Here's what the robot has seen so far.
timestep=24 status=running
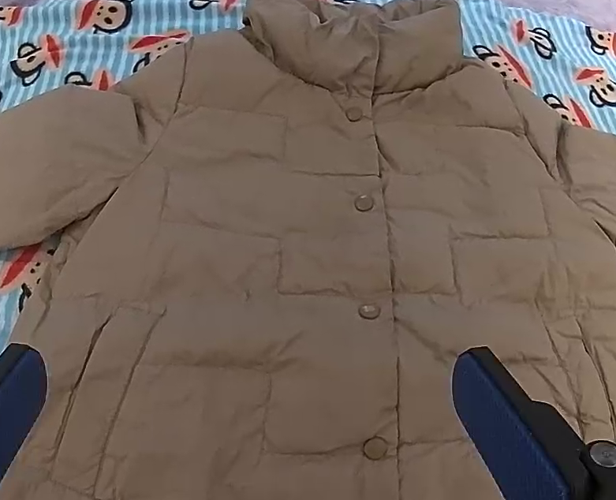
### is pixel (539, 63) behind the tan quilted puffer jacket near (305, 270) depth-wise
Yes

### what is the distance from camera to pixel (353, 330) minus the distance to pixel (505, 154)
-98 millimeters

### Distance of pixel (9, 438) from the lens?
83 millimeters

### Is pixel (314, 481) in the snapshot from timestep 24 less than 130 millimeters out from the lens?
No

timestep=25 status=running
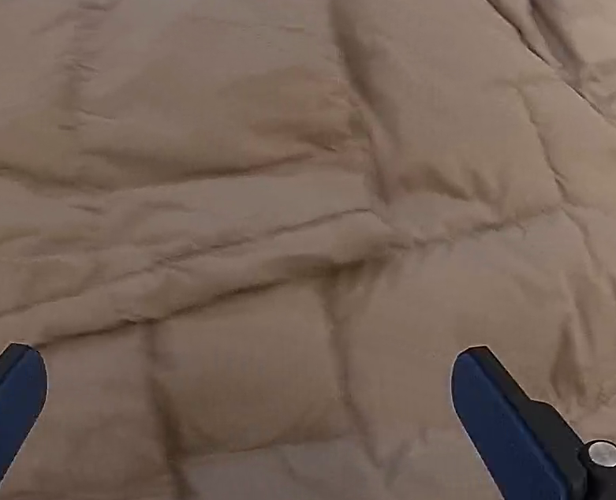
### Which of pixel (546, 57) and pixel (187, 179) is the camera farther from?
Pixel (546, 57)

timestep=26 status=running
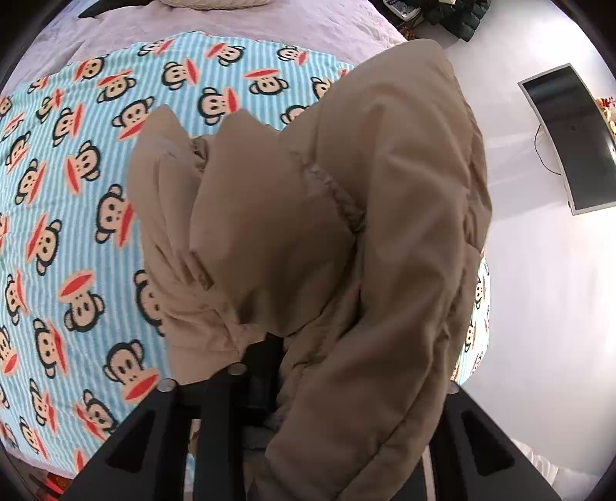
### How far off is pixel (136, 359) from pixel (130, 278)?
100 millimeters

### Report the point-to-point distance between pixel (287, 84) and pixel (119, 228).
371 millimeters

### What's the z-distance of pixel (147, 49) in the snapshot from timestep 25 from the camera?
153 millimeters

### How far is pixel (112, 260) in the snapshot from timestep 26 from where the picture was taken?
222 millimeters

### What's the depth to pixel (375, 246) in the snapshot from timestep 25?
160 millimeters

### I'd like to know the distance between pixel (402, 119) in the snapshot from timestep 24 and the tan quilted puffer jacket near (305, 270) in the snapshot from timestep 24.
196 millimeters

